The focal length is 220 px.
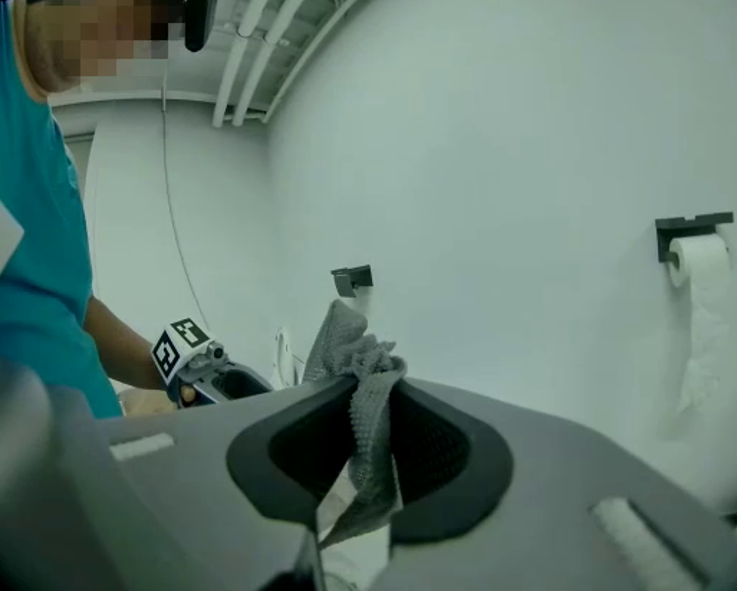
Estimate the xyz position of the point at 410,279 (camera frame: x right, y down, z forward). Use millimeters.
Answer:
(156, -58, 806)

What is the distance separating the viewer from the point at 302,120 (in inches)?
44.70

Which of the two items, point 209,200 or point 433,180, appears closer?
point 433,180

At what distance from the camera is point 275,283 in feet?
5.883

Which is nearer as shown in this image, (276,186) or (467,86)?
(467,86)

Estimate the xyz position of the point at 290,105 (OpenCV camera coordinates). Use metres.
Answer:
(-0.596, -1.370, 1.214)

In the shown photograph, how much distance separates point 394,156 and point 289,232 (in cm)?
106.1

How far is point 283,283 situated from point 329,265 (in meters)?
0.786

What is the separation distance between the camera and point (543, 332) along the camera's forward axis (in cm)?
49.2

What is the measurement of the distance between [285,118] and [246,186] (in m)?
0.647

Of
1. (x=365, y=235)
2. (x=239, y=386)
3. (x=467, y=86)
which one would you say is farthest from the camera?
(x=365, y=235)

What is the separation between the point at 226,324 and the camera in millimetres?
1569

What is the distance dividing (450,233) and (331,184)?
71.8 centimetres

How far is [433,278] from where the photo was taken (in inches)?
28.64

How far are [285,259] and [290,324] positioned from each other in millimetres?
557

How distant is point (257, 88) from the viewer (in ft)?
4.434

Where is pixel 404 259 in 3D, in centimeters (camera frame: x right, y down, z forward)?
(13.5, -13.4, 80.3)

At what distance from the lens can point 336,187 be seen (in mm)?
1009

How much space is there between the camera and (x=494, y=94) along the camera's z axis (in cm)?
40.1

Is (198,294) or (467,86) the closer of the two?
(467,86)

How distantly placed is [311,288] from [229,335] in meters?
0.826

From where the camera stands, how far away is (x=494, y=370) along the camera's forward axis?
0.626 metres

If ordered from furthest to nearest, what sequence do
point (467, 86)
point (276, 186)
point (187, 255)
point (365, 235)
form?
point (276, 186), point (187, 255), point (365, 235), point (467, 86)
